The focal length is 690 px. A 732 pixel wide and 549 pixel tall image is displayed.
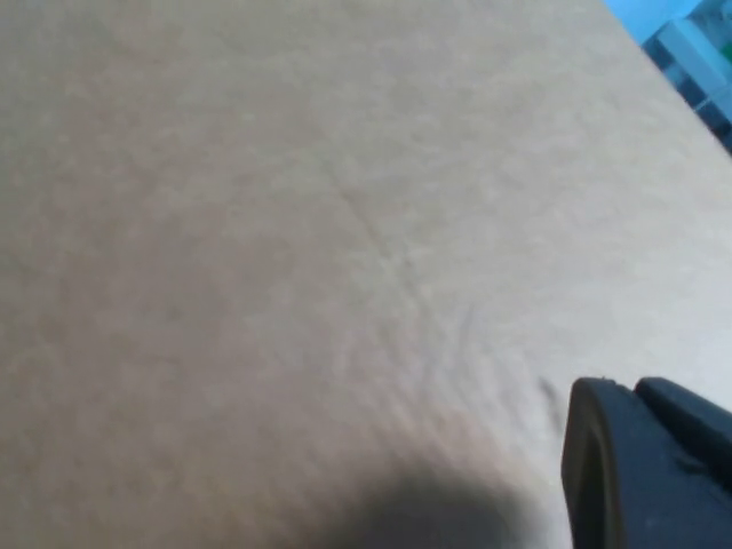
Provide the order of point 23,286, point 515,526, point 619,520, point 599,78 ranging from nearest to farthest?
point 619,520, point 23,286, point 515,526, point 599,78

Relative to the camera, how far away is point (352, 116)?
14.3 cm

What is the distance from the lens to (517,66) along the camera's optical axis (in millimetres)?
181

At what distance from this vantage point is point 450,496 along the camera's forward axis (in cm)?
11.6

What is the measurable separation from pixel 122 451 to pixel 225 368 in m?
0.020

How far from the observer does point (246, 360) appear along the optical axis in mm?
109

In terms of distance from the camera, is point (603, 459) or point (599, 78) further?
point (599, 78)

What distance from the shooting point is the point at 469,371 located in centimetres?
12.9

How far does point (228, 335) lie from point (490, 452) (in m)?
0.051

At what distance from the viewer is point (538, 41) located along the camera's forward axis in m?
0.192

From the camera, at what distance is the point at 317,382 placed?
0.114 metres

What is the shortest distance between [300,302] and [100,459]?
0.040 m

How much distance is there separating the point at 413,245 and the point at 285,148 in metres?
0.031

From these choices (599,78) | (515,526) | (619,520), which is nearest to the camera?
(619,520)

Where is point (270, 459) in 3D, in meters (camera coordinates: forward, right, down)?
(0.105, -0.015, 0.027)

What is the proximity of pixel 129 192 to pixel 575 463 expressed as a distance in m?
0.083

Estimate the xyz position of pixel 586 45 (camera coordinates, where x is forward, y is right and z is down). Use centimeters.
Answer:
(20.4, 6.3, -6.9)

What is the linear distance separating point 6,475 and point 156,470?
0.018 m

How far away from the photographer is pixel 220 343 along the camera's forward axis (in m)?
0.108

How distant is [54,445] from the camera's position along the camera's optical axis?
90mm

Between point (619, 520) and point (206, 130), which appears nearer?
point (619, 520)

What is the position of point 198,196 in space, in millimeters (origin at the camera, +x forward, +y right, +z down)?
(117, -29, -14)

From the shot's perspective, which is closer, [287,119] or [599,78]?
[287,119]
